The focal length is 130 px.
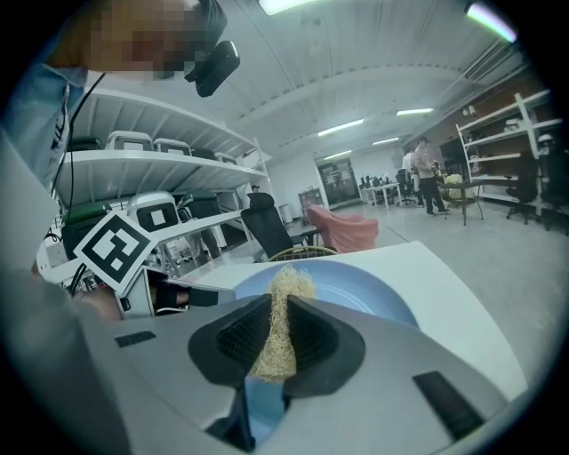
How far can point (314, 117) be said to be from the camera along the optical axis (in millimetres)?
2718

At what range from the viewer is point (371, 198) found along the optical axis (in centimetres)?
470.4

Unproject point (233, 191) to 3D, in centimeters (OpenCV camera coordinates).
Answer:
(-74.1, -58.7, 193.0)

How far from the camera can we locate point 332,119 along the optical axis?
9.445 feet

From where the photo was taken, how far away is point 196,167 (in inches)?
33.80

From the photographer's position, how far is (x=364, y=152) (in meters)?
4.403

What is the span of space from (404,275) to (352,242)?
3.835 feet

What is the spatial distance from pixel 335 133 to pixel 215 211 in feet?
15.477

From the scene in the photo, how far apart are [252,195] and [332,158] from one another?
503.1cm

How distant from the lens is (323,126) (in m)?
3.208

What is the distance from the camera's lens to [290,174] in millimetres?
4981

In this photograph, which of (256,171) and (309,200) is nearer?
(256,171)

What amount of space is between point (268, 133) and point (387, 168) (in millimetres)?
4778

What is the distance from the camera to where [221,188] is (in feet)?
5.520

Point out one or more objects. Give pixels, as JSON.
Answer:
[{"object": "plate", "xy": [356, 289]}, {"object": "sponge", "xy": [280, 307]}]

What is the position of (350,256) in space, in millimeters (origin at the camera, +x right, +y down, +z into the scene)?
(198, 76, 359)

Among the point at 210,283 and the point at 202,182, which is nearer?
the point at 210,283
